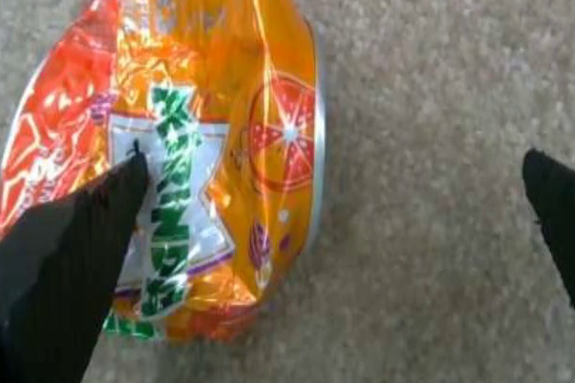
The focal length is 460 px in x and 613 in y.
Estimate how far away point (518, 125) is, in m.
0.139
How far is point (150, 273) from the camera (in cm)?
11.3
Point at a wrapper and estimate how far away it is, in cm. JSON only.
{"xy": [215, 113], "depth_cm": 11.2}
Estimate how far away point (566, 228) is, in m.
0.104
